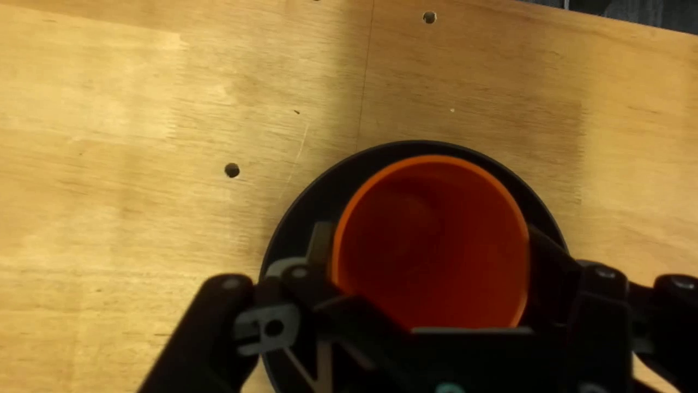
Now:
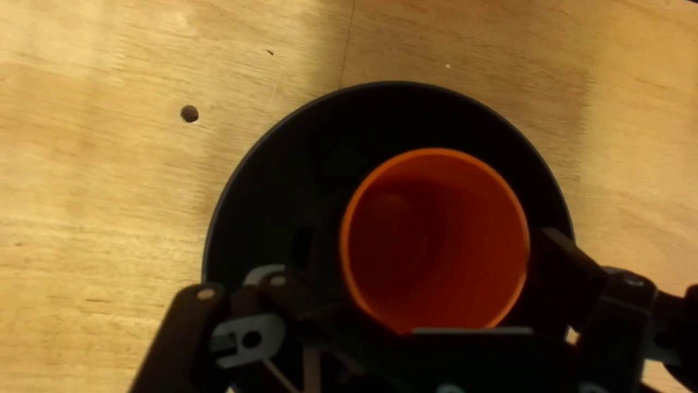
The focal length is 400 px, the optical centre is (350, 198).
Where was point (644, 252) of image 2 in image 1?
[647, 265]
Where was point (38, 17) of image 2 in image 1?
[106, 100]
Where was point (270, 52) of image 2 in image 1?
[297, 112]
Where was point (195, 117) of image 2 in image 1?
[236, 172]
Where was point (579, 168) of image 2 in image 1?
[580, 192]
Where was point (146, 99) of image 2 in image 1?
[195, 161]
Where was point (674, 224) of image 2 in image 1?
[674, 237]
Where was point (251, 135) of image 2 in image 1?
[284, 184]
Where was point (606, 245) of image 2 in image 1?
[610, 261]
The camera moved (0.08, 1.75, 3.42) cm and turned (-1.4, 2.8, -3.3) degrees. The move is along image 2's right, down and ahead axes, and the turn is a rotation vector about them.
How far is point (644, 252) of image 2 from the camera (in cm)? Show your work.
Match in image 1: (647, 265)
Lens distortion: small
With the camera's turn undone = (647, 265) rotated by (1.4, -2.8, 3.3) degrees = (613, 269)
Disparity in x = 613 − 644 = -31 px
Pixels from centre = 613 − 350 = 263 px
Depth = (focal length × move right − pixels from centre × move ahead) ÷ disparity = (400 × 0.08 − 263 × 3.42) ÷ (-31) = (32 − 899.46) ÷ (-31) = -867.46 ÷ (-31) = 28.0 cm
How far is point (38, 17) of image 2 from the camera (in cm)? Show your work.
Match in image 1: (106, 100)
Lens distortion: small
With the camera's turn undone = (106, 100) rotated by (1.4, -2.8, 3.3) degrees = (83, 71)
Disparity in y = 71 − 17 = 54 px
Pixels from centre = 71 − 198 = -127 px
Depth = (focal length × move down − pixels from centre × move ahead) ÷ disparity = (400 × 1.75 − (-127) × 3.42) ÷ 54 = (700 − (-434.34)) ÷ 54 = 1134.34 ÷ 54 = 21.0 cm
